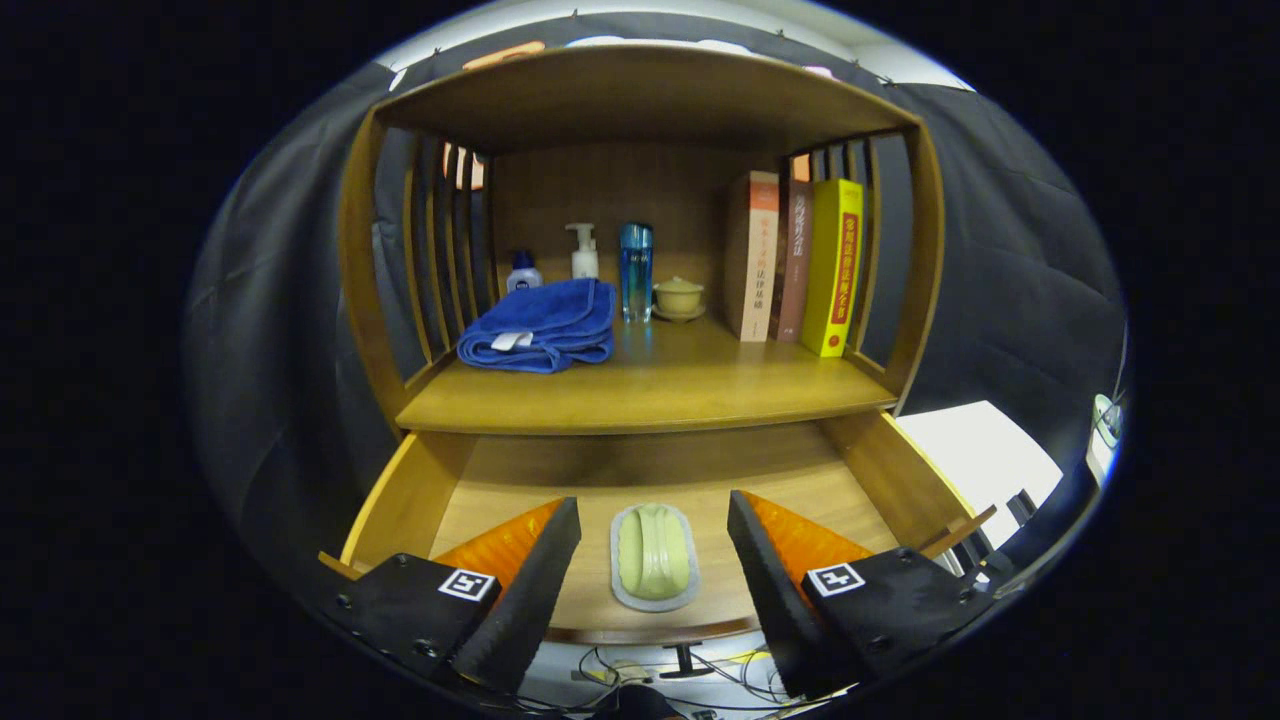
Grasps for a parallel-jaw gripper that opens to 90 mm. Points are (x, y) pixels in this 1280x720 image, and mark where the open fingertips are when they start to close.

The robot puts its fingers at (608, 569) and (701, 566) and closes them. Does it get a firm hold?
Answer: Yes

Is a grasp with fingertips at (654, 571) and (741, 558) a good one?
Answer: No

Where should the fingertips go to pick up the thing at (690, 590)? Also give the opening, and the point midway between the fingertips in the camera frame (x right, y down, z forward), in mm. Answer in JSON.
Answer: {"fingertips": [[608, 554], [699, 549]], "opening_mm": 90, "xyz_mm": [6, 202, 275]}

